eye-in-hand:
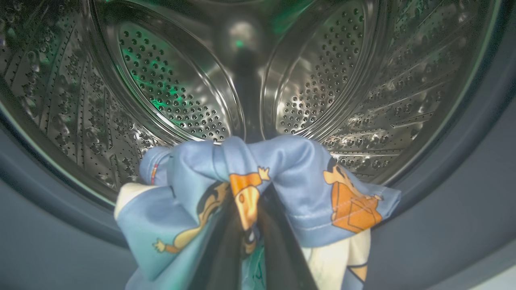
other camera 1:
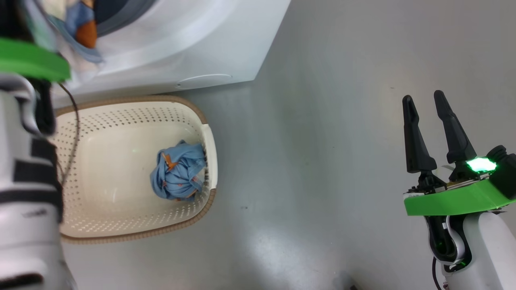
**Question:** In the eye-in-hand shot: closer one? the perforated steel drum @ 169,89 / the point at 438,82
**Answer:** point at 438,82

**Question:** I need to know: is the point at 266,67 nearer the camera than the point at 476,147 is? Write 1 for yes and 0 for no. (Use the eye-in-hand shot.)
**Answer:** 0

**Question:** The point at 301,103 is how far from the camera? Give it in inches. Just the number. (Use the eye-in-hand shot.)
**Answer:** 16.9

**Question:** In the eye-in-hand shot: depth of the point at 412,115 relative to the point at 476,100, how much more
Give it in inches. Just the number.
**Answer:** 6.2

